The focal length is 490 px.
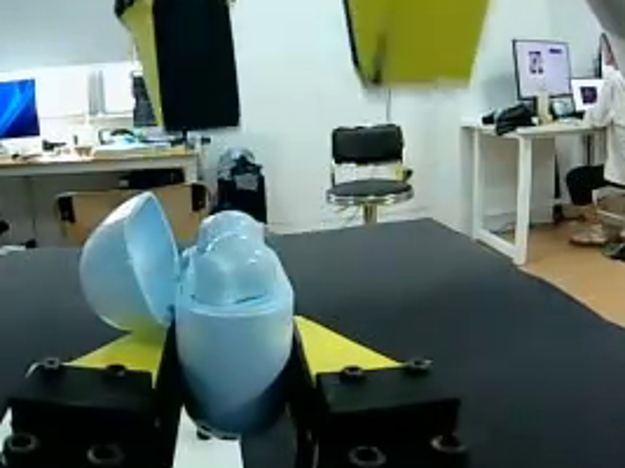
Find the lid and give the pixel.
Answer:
[125,260]

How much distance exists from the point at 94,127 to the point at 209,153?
2.261 ft

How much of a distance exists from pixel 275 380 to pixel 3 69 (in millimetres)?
3113

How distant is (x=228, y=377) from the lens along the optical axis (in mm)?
90

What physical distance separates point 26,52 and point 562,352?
301.5 cm

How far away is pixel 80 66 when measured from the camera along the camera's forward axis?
250.2 centimetres

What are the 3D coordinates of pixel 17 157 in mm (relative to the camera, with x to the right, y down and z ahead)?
(-1385, -317, 2013)

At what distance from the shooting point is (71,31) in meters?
2.44

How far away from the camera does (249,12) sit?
8.410ft

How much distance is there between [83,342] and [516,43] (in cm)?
273.5

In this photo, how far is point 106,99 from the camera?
8.441 ft

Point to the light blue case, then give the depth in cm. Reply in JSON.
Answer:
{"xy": [228, 319], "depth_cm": 8.7}

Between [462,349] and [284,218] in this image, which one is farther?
[284,218]

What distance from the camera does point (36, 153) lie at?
6.915ft

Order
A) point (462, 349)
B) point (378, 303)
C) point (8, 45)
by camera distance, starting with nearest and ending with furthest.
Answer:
point (462, 349) < point (378, 303) < point (8, 45)

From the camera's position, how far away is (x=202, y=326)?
88 millimetres

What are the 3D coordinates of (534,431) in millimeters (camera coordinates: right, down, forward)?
(144, 131, 276)

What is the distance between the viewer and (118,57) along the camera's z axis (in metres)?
2.53

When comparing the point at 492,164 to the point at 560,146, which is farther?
the point at 560,146
